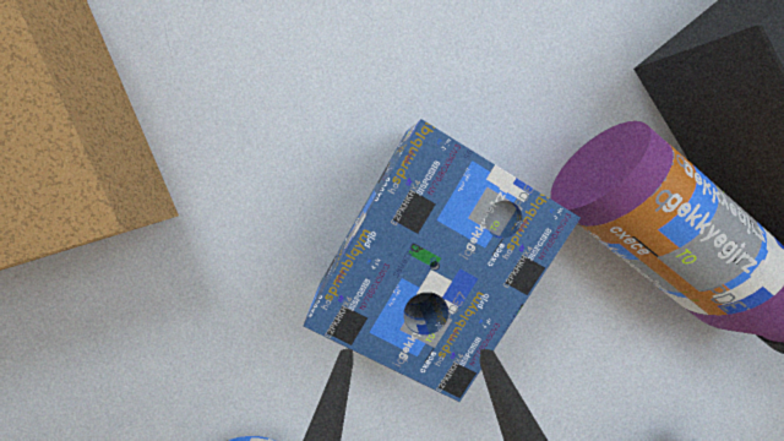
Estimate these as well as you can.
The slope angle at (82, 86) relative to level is 90 deg.
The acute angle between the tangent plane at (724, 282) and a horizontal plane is 28 deg.
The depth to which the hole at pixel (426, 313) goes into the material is 1.4 in.
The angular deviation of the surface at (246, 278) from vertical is 90 deg.
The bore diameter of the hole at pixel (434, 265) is 0.2 in.
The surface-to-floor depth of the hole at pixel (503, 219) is 0.2 in.
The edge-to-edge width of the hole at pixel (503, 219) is 0.7 in.
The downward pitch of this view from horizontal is 79 deg.
